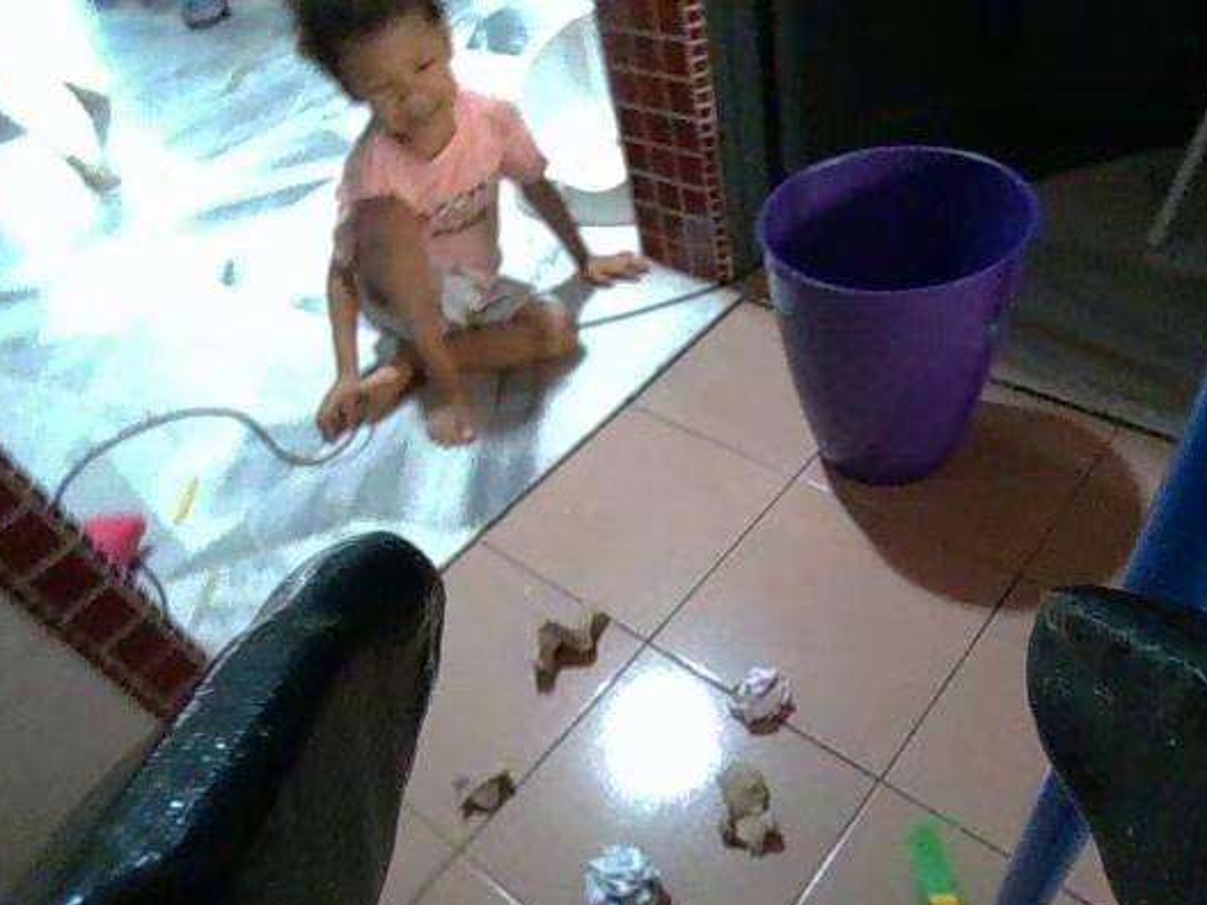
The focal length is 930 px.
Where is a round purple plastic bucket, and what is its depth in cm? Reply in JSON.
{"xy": [896, 298], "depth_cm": 82.9}
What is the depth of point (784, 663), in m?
0.931
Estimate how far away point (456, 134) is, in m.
1.128
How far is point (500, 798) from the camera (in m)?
0.888
